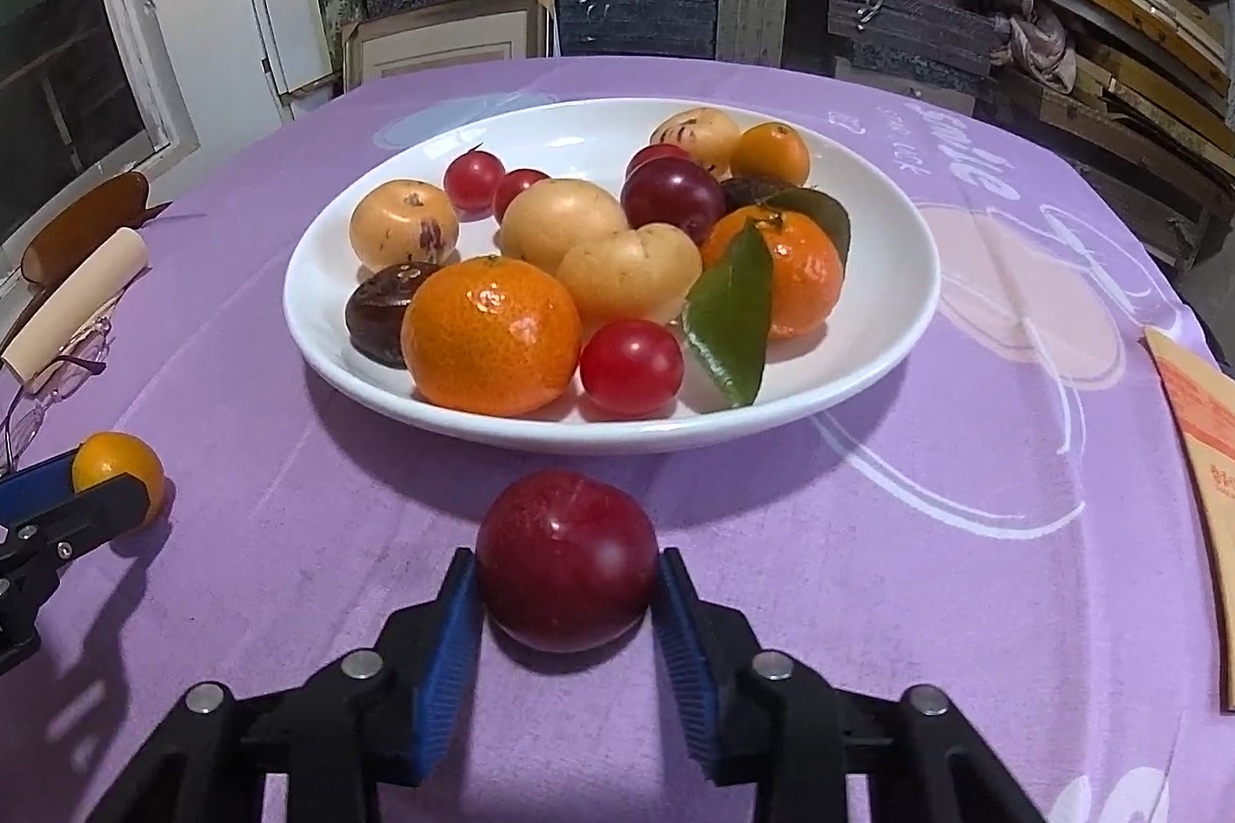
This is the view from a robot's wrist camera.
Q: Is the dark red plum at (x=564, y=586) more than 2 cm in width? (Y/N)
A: Y
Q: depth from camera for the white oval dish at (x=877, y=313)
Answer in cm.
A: The camera is 15.5 cm from the white oval dish at (x=877, y=313).
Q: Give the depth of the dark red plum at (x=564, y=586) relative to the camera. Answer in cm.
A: I'd say 10.0 cm.
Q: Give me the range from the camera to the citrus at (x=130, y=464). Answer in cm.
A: The depth is 13.6 cm.
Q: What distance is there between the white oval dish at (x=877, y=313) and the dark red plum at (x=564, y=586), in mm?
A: About 138 mm.
